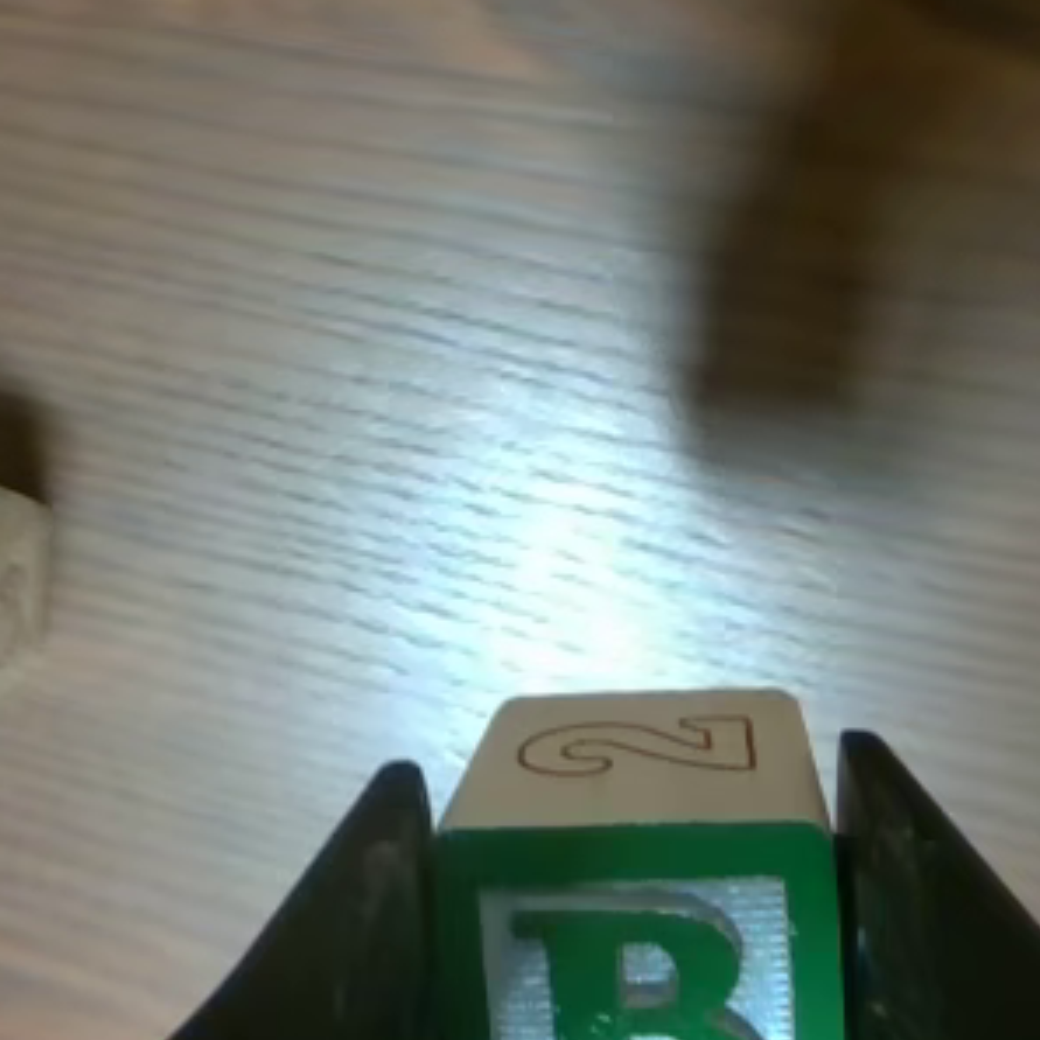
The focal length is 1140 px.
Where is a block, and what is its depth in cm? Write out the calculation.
Position in the image: (632, 849)
Edges: (435, 877), (835, 877)
Apparent size = 835 − 435 = 400 px
True size ≈ 2.8 cm
Distance = focal length × true size ÷ apparent size = 1140 × 2.8 ÷ 400 = 8.0 cm
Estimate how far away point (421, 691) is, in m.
0.17
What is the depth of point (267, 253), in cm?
14.9
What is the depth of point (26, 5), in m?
0.14
